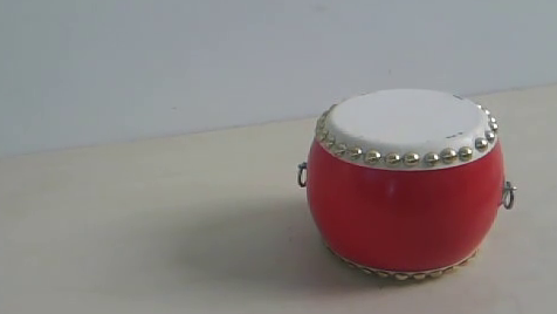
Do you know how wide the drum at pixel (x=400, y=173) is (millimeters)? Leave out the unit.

133

